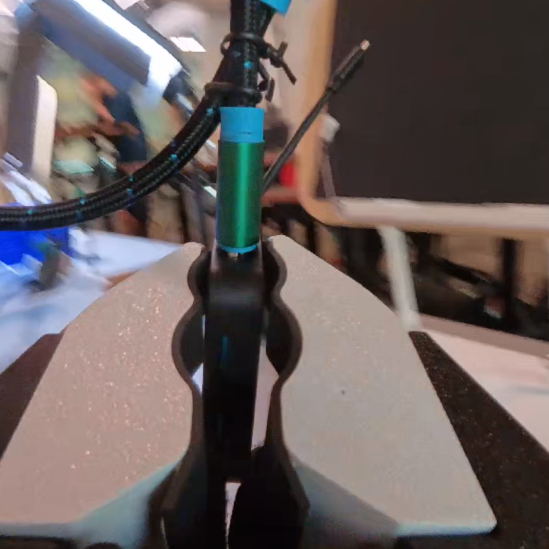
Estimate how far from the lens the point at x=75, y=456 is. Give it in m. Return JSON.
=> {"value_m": 0.070}
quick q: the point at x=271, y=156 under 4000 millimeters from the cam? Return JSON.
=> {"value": true}
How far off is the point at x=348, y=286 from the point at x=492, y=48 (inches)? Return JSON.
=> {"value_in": 14.3}
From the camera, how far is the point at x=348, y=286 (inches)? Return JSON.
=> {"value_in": 4.3}
